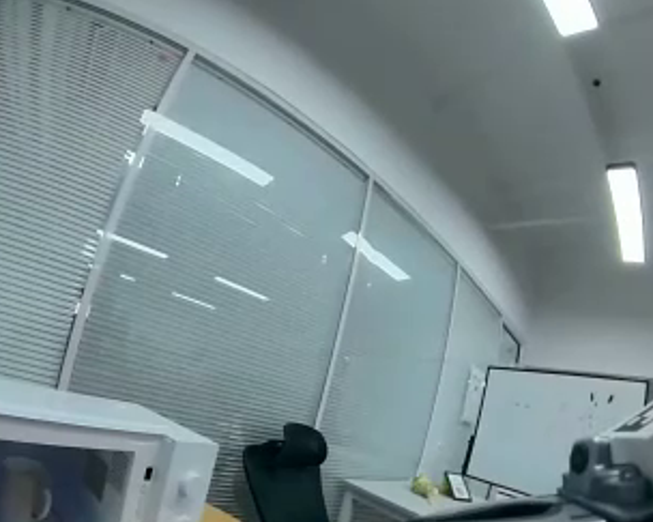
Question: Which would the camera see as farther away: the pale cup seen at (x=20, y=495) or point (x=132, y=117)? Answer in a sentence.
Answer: Of the pair the pale cup seen at (x=20, y=495) and point (x=132, y=117), the one farther out is point (x=132, y=117).

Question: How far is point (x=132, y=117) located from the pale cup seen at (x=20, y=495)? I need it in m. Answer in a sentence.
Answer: The real-world distance between point (x=132, y=117) and the pale cup seen at (x=20, y=495) is approximately 1.23 m.

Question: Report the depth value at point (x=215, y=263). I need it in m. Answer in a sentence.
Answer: Point (x=215, y=263) is at a depth of 1.19 m.

